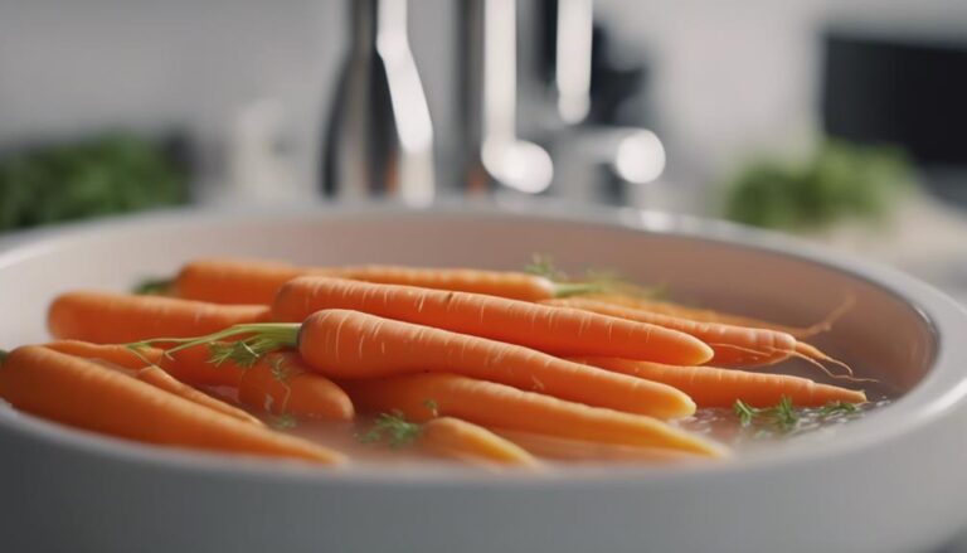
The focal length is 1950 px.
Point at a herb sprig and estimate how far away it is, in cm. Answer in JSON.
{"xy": [785, 413], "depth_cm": 75.9}
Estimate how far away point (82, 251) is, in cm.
94.6
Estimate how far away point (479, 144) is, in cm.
125.2
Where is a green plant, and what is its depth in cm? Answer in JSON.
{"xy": [819, 187], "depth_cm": 189.9}
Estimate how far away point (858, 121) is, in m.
2.653
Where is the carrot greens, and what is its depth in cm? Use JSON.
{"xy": [392, 430], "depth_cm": 72.9}
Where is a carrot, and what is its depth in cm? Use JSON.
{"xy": [447, 354], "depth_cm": 77.1}
